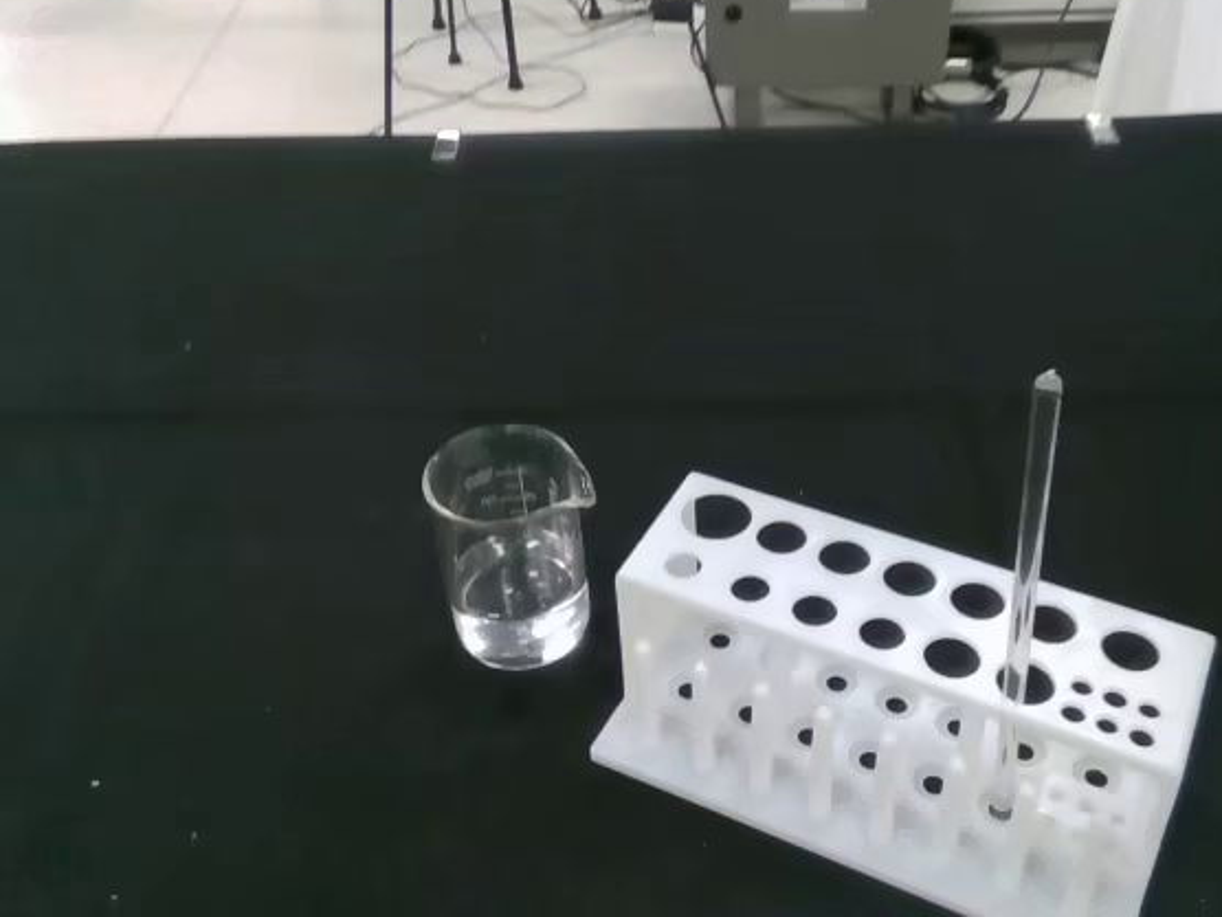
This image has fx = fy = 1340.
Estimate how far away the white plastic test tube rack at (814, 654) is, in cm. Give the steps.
True span ≈ 22.5 cm
Edge pixels: (620, 627), (1172, 800)
Apparent span = sqrt((1172 - 620)^2 + (800 - 627)^2) = 578 px
Distance from the camera = focal length * true span / apparent span = 1340 * 22.5 / 578 = 52.2 cm
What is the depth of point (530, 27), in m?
2.987
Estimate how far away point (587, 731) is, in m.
0.597
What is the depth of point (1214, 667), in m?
0.621
